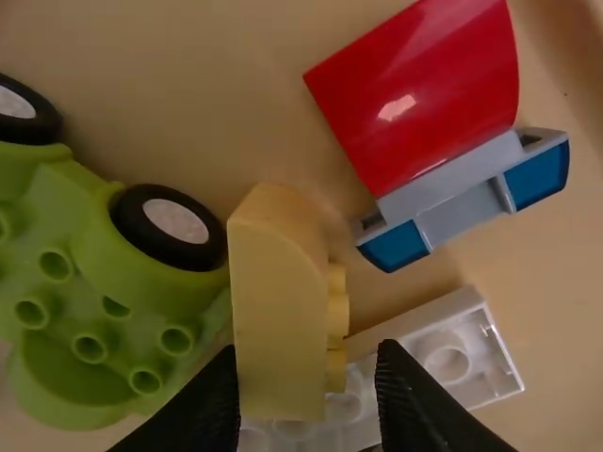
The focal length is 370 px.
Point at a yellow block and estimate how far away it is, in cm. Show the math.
Position in the image: (278, 321)
Edges: (233, 306), (348, 298)
Apparent size = sqrt((348 - 233)^2 + (306 - 298)^2) = 115 px
Actual size: about 2.4 cm
Distance from the camera = focal length * actual size / apparent size = 370 * 2.4 / 115 = 7.7 cm
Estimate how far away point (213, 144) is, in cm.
9.6
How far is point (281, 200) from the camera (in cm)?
8.7
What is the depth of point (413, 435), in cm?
6.8
